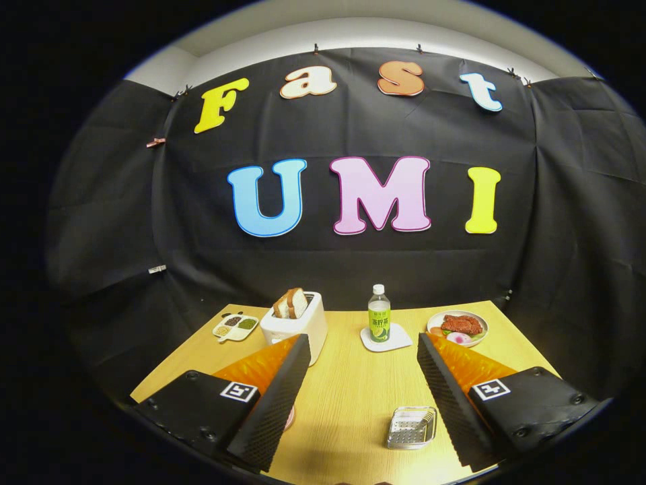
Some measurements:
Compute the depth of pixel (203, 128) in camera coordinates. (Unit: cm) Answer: 86.5 cm
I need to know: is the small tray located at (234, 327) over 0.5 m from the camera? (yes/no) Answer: yes
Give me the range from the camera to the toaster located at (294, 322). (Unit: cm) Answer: 51.2 cm
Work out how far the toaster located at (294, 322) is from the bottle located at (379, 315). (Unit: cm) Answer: 22.4 cm
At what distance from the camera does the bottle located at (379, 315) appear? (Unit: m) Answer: 0.544 m
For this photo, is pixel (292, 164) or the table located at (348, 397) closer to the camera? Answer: the table located at (348, 397)
